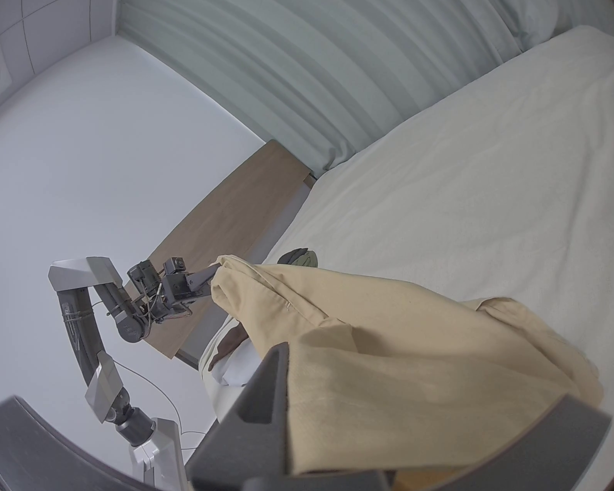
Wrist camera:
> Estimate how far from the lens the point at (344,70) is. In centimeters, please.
Approx. 84.6 cm
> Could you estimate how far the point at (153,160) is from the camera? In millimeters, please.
Approx. 958 mm
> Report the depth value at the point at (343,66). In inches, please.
Approx. 32.7 in
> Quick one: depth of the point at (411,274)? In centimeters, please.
Approx. 33.0 cm
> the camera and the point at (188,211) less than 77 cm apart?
No
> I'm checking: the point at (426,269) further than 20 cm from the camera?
Yes
